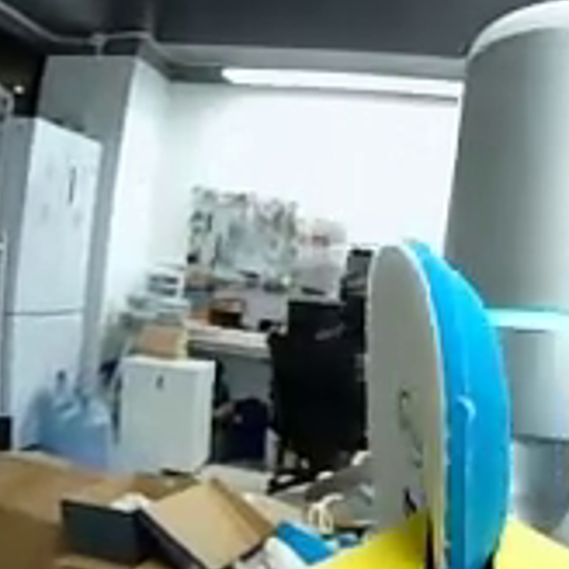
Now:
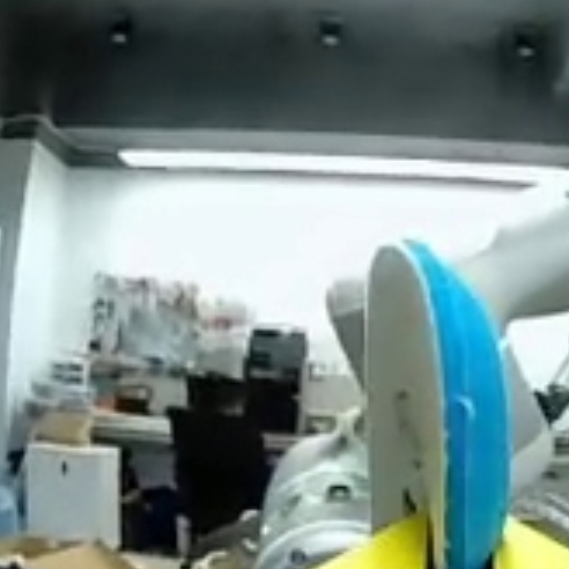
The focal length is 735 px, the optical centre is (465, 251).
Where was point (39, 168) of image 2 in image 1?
[141, 83]
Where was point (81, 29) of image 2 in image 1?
out of view
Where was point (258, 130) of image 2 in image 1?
[364, 52]
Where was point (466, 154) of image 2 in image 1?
out of view
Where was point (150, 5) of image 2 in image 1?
out of view
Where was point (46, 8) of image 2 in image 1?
out of view
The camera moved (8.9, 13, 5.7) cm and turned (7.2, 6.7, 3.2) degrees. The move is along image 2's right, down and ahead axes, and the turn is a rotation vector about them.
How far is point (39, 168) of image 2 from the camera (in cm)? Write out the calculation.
Same point in image 1: (141, 83)
Lens distortion: too large to triangulate
Depth ~ 446.2 cm
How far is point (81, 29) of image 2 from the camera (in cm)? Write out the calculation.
Same point in image 1: out of view, so can't triangulate
Depth ~ 451.6 cm
